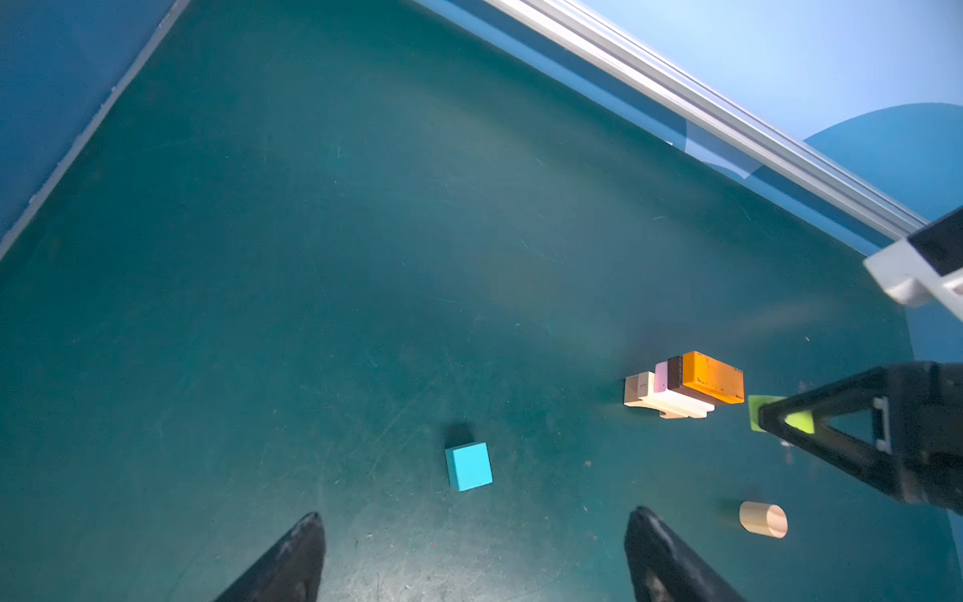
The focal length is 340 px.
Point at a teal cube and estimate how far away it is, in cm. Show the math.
Pixel: (469, 467)
Edges: (448, 470), (489, 463)
Apparent size = √((489 − 448)² + (470 − 463)²) = 42 px
Physical size ≈ 3.4 cm
Depth = focal length × physical size / apparent size = 340 × 3.4 / 42 = 27.5 cm
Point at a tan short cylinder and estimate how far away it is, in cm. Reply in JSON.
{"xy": [760, 517], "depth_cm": 35.9}
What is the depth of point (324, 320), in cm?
29.3
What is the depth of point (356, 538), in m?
0.262
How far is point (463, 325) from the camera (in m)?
0.331
